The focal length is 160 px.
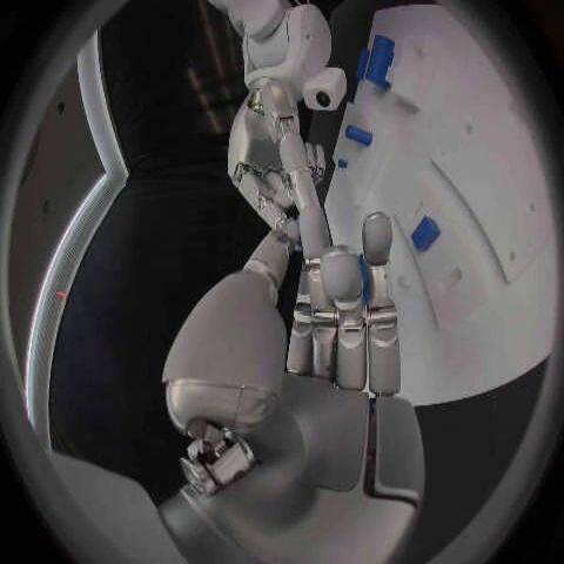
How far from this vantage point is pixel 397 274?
157 mm

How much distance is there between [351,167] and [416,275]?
0.198 metres

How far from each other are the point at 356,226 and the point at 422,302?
0.162 metres

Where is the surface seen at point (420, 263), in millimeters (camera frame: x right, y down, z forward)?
(133, -15, 122)

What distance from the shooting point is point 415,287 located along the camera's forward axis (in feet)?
0.427

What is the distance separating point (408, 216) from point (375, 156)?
0.319 ft

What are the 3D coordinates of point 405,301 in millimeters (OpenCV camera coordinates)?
(132, 16, 143)

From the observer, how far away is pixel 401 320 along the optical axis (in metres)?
0.149

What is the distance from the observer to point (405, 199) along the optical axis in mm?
135

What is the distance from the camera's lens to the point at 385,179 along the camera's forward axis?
16.4 centimetres

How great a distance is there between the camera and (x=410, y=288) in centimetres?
13.6

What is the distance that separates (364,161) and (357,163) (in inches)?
0.84

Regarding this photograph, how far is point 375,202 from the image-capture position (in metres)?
0.193

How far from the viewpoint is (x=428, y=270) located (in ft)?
0.369

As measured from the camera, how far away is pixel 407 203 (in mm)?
134

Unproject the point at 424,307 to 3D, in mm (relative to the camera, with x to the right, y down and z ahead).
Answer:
(135, 19, 117)

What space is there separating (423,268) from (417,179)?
0.073m

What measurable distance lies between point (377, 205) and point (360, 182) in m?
0.060
